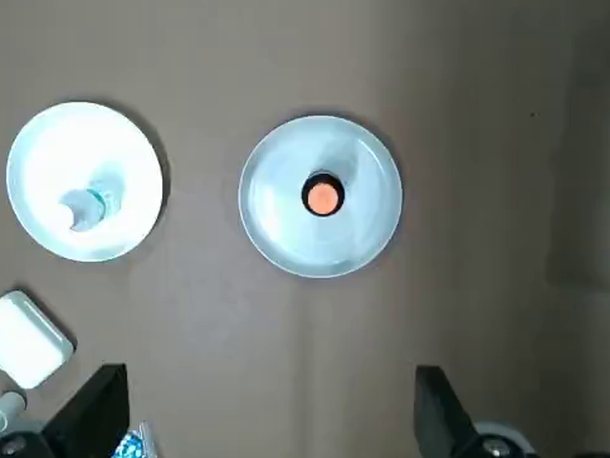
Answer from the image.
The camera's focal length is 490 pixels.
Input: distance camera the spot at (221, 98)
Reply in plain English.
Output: The distance from the camera to the spot at (221, 98) is 55.1 cm.
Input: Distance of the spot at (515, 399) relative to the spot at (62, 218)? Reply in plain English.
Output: The distance of the spot at (62, 218) from the spot at (515, 399) is about 56.7 cm.
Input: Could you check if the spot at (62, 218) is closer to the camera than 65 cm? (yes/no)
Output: Yes.
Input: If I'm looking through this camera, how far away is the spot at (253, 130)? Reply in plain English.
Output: The spot at (253, 130) appears at a camera distance of 55.7 cm.
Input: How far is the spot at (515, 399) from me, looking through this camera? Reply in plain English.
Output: The spot at (515, 399) has a depth from the camera of 61.1 cm.
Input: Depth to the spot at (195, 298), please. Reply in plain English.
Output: Relative to the camera, the spot at (195, 298) sits at a depth of 59.7 cm.
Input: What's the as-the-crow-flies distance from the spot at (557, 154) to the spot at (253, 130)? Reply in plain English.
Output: distance from the spot at (557, 154) to the spot at (253, 130) is roughly 34.8 cm
